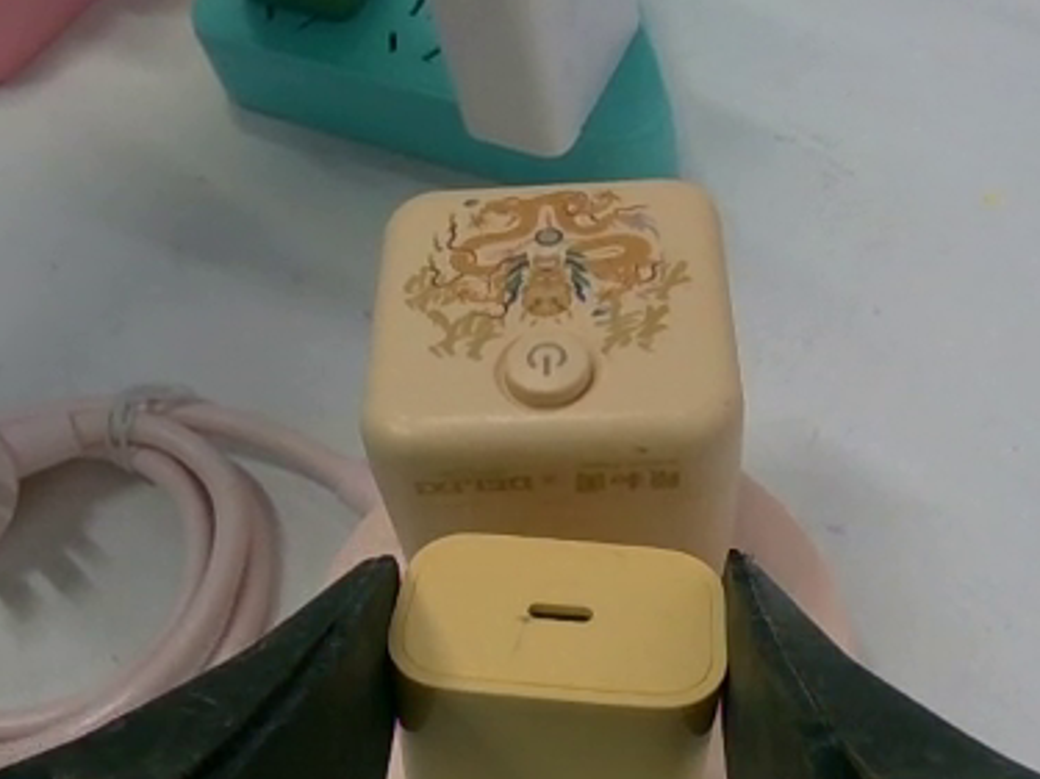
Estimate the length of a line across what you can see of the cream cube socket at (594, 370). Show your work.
Real size ≈ 5.5 cm
Edges: (372, 361), (738, 377)
Size in the image = √((738 - 372)² + (377 - 361)²) = 366 px
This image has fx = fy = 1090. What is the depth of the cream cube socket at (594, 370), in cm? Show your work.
Depth = focal length × real size / size in the image = 1090 × 5.5 / 366 = 16.4 cm
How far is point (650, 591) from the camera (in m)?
0.141
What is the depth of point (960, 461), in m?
0.254
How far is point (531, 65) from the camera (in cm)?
24.9
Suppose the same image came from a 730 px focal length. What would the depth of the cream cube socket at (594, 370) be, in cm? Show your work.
Depth = focal length × real size / size in the image = 730 × 5.5 / 366 = 11.0 cm
